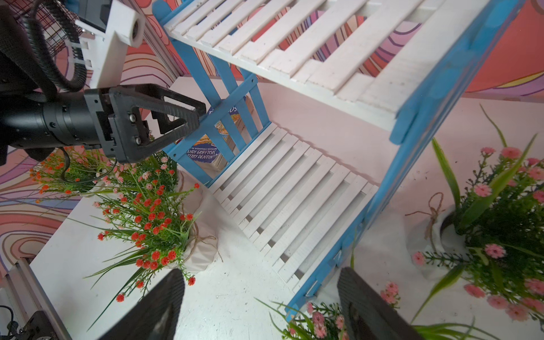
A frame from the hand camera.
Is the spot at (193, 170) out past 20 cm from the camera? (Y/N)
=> Y
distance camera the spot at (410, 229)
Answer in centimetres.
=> Roughly 29.7 cm.
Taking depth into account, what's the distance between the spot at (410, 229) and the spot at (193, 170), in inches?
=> Looks like 15.3 in.
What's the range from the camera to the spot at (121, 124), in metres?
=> Roughly 0.188 m.
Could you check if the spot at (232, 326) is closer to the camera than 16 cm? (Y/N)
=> N
